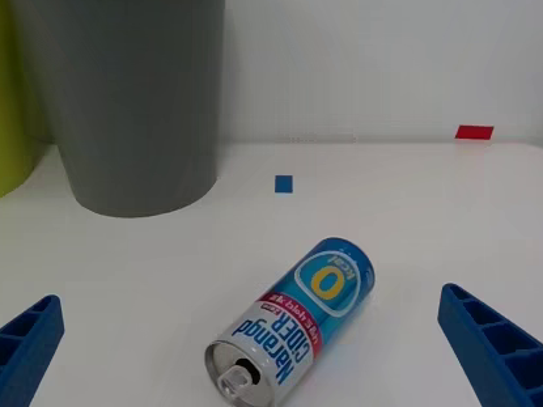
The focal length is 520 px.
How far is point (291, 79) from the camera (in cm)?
62.4
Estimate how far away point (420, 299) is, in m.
0.397
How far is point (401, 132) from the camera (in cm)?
65.1
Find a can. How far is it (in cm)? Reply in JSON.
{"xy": [289, 327], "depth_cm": 30.8}
